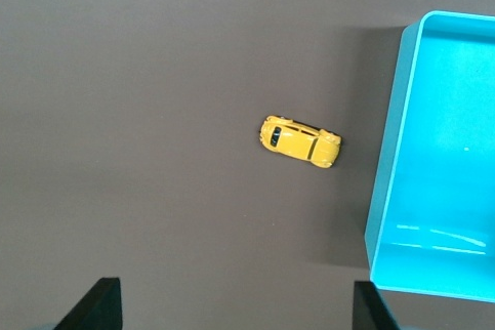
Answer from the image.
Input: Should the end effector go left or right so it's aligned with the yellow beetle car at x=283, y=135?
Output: Right.
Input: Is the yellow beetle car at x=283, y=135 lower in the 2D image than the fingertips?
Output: No.
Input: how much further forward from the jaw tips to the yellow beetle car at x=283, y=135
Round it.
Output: About 35 cm.
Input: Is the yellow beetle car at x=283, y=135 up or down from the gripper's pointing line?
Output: Up.
